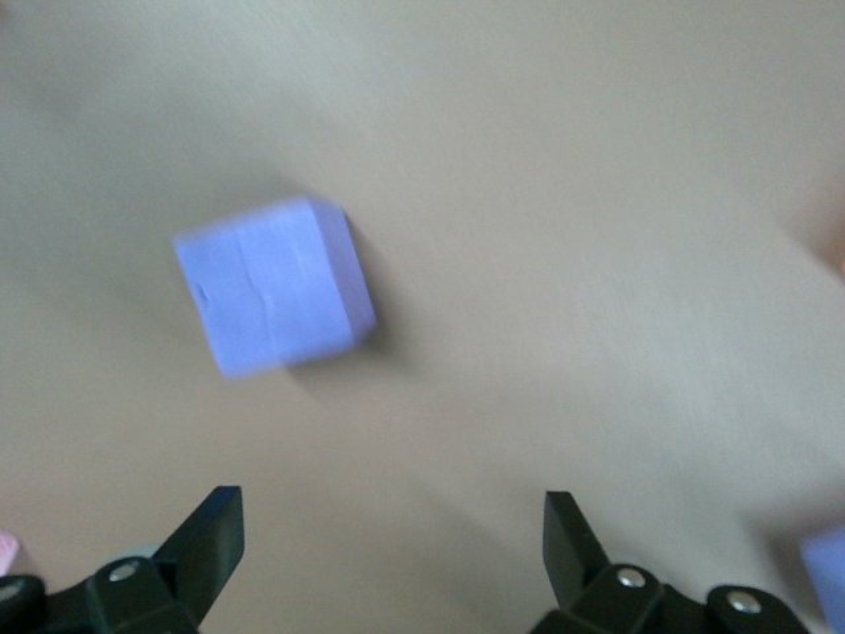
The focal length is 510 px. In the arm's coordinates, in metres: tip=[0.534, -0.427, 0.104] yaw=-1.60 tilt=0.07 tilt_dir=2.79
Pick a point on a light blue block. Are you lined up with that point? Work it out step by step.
Light blue block: at (273, 278)
Where the gripper would land: (412, 407)
Offset right in the image ≈ -0.050 m
Offset up in the image ≈ 0.074 m
Image right, in the arm's axes = (cos(yaw), sin(yaw)) = (cos(-1.60), sin(-1.60)) = (-0.029, -1.000)
Image up, in the arm's axes = (-sin(yaw), cos(yaw)) = (1.000, -0.029)
Move = offset right × image right + offset up × image up = -0.050 × (-0.029, -1.000) + 0.074 × (1.000, -0.029) = (0.075, 0.048) m
New position = tip + move = (0.534, -0.427) + (0.075, 0.048) = (0.609, -0.379) m
Distance to move = √(0.075² + 0.048²) = 0.089 m
Lined up (within 0.02 m)? 0.089 ≥ 0.02, so no
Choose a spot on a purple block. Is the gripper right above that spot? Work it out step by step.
Purple block: at (823, 551)
Where the gripper would land: (412, 407)
Offset right in the image ≈ 0.215 m
Offset up in the image ≈ -0.077 m
Image right, in the arm's axes = (cos(yaw), sin(yaw)) = (cos(-1.60), sin(-1.60)) = (-0.029, -1.000)
Image up, in the arm's axes = (-sin(yaw), cos(yaw)) = (1.000, -0.029)
Move = offset right × image right + offset up × image up = 0.215 × (-0.029, -1.000) + (-0.077) × (1.000, -0.029) = (-0.083, -0.213) m
New position = tip + move = (0.534, -0.427) + (-0.083, -0.213) = (0.451, -0.640) m
Distance to move = √((-0.083)² + (-0.213)²) = 0.229 m
Lined up (within 0.02 m)? 0.229 ≥ 0.02, so no
